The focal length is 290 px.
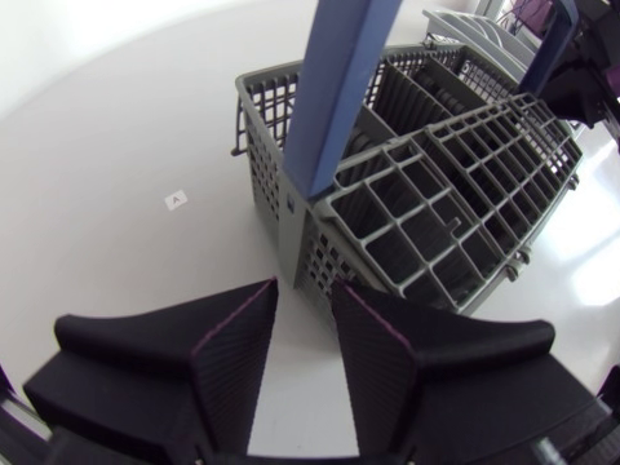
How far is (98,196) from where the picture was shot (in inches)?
8.75

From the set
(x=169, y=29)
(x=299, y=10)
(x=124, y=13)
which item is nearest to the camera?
(x=124, y=13)

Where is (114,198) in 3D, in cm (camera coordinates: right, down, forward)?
(-17.9, -2.8, 22.4)

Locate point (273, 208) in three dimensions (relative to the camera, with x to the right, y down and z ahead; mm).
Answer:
(-24, -16, 191)

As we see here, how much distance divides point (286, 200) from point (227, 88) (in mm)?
241

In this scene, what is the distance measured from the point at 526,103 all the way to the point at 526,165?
0.261 ft

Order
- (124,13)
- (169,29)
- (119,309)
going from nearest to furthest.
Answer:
1. (119,309)
2. (124,13)
3. (169,29)

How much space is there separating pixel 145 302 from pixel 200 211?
0.087 m

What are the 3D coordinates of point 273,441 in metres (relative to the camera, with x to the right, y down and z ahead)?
(-0.023, 0.139, 0.158)

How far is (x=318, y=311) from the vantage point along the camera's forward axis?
7.81 inches

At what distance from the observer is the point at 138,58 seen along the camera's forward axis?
0.330 meters

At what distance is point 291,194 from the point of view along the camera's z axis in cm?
13.0

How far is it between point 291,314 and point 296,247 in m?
0.066

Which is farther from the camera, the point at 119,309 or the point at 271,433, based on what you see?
the point at 119,309

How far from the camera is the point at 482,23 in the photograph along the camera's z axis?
458 millimetres

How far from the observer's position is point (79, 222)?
0.683 ft

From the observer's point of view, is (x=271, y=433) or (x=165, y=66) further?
(x=165, y=66)

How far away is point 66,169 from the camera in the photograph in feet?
0.759

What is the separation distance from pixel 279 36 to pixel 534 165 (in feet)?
1.302

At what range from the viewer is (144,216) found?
22.0 cm

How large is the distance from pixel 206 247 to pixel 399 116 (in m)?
0.189

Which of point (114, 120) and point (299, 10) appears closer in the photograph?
point (114, 120)

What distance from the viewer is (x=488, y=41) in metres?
0.387
